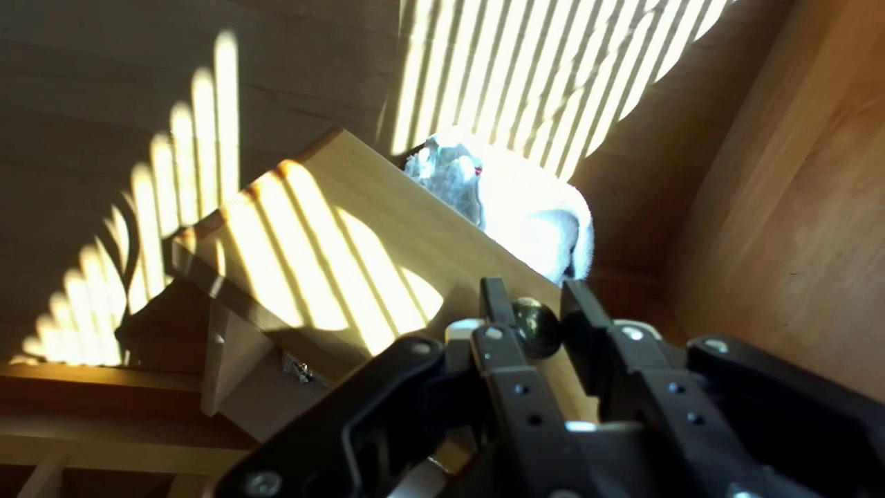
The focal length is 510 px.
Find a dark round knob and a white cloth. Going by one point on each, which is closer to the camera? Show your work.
Dark round knob: pixel (539, 333), depth ≈ 16.0 cm
White cloth: pixel (523, 206), depth ≈ 35.1 cm
Depths: 16.0 < 35.1
Closer to the camera: dark round knob
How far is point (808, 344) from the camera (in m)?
0.279
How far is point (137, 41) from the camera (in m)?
0.305
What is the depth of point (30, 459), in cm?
27.4
